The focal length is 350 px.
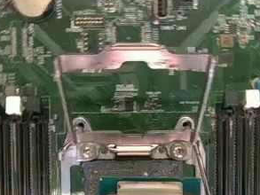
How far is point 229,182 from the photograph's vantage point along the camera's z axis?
0.608 ft

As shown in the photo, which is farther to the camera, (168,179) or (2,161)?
(2,161)

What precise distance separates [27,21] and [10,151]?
6.8 centimetres

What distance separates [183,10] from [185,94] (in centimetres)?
4.4

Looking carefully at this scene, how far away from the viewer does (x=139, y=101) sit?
0.609ft

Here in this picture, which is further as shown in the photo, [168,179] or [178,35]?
[178,35]

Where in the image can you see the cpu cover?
[133,62]

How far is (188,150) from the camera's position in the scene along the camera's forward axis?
7.16 inches

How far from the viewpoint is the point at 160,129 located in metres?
0.186

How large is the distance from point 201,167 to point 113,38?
0.267 feet

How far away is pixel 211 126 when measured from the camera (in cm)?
18.6

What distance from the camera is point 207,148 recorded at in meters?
0.186

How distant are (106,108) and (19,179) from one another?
0.058 meters

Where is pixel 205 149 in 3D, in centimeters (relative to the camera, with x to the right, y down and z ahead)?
(4.0, 2.7, 18.6)

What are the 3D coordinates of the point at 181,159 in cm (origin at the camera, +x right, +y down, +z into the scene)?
(2.6, 3.2, 18.1)

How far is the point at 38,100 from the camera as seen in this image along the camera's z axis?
16.7 cm

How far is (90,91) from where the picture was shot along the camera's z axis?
185 mm
